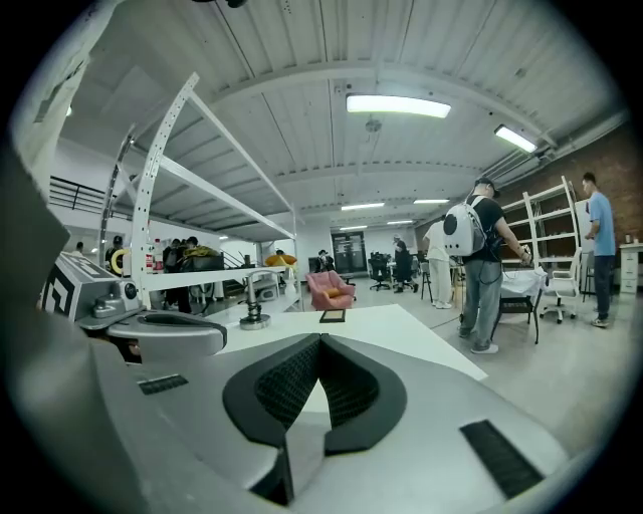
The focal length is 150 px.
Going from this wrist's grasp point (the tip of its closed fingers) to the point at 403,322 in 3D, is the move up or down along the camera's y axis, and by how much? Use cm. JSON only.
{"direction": "down", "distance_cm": 19.5}

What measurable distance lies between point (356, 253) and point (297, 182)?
3.276 metres

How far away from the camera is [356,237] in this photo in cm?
523.4

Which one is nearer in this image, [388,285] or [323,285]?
[323,285]

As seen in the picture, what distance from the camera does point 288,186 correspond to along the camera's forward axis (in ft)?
10.521

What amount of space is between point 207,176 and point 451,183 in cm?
513.5

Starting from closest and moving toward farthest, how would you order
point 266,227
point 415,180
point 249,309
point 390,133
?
point 249,309 → point 266,227 → point 390,133 → point 415,180

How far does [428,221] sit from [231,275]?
18.708 ft

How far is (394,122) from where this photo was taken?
1.584m

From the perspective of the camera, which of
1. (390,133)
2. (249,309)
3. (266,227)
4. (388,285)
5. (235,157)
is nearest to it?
(249,309)

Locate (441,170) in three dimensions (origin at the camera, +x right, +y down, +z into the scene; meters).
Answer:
(2.547, -1.853, 2.479)

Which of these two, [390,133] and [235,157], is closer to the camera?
[235,157]

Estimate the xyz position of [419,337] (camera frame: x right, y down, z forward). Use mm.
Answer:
(291, 244, 377)

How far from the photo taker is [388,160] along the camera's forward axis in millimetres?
2478

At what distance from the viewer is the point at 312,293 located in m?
2.257

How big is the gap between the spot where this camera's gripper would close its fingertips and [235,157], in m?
1.256

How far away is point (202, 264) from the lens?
0.868m

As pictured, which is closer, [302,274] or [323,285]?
[323,285]

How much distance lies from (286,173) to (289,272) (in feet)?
9.023

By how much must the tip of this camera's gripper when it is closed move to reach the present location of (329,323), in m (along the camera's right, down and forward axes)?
(0.034, 0.226, 0.491)

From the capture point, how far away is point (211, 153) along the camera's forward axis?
0.779 metres

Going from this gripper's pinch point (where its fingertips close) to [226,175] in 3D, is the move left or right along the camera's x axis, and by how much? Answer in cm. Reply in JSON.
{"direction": "left", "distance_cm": 80.3}

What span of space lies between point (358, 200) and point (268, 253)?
10.854 ft

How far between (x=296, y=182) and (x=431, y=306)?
3.485 meters

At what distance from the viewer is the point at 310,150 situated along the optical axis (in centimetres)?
215.5

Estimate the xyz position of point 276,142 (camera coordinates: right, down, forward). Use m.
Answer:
(-0.673, -1.695, 1.873)

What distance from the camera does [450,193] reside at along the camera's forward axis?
3.765m
